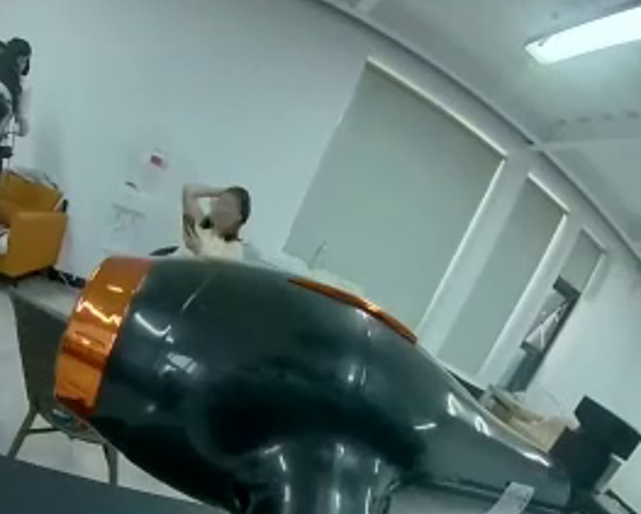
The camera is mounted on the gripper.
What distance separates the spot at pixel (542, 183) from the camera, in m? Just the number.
3.517
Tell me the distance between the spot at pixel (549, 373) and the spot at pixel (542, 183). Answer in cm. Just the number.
214.0
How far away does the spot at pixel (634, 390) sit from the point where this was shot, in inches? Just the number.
154.8
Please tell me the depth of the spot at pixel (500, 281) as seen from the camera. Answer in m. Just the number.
3.618
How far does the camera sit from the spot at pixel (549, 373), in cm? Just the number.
386.9
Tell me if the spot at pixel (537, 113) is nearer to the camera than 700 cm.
yes
